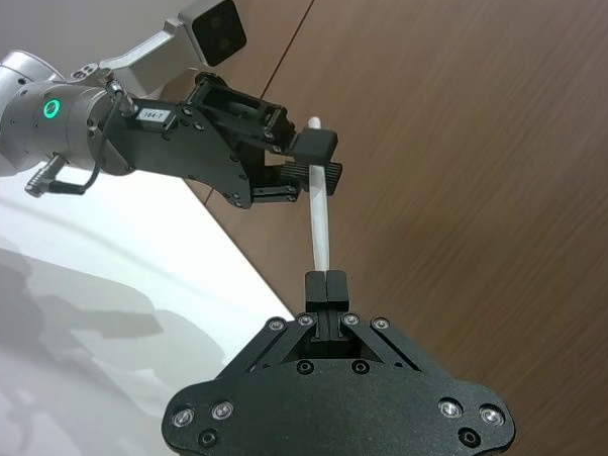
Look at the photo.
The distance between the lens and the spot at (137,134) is 24.9 centimeters.
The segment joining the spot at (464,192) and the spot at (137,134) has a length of 35.6 centimeters.
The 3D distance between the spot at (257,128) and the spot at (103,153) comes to 12.1 centimeters.
